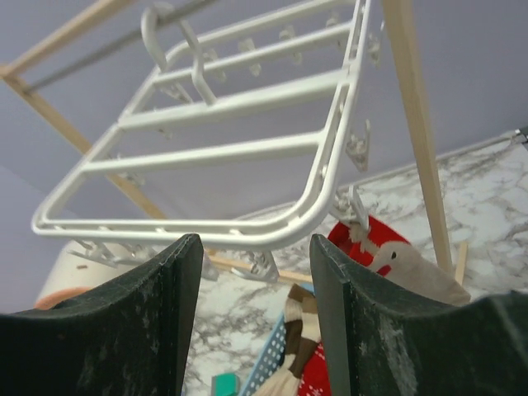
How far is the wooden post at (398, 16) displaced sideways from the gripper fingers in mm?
right 90 millimeters
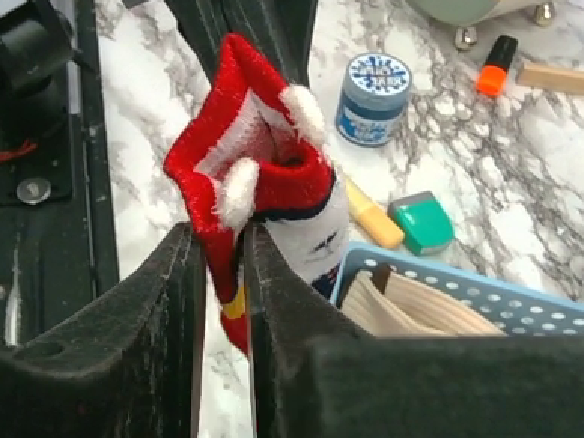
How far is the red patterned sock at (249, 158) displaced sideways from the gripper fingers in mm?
right 7 millimeters
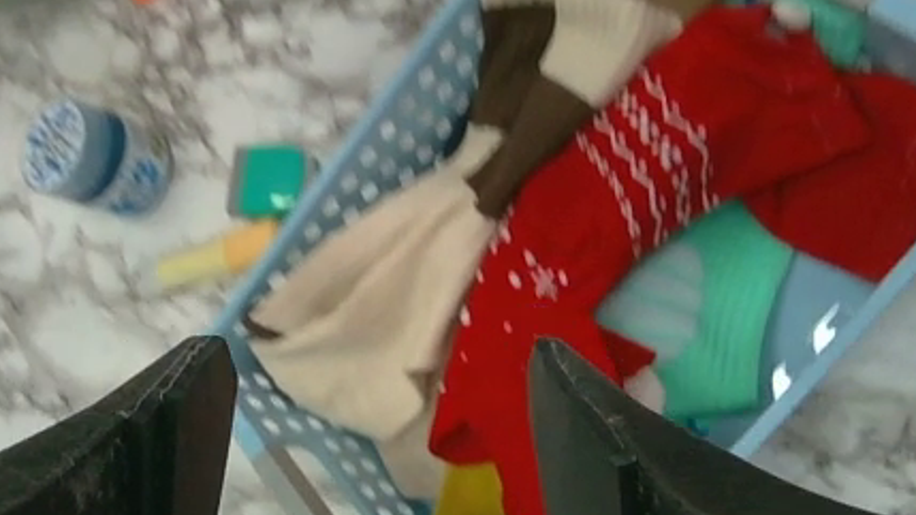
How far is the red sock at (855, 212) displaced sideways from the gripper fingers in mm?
right 179 millimeters
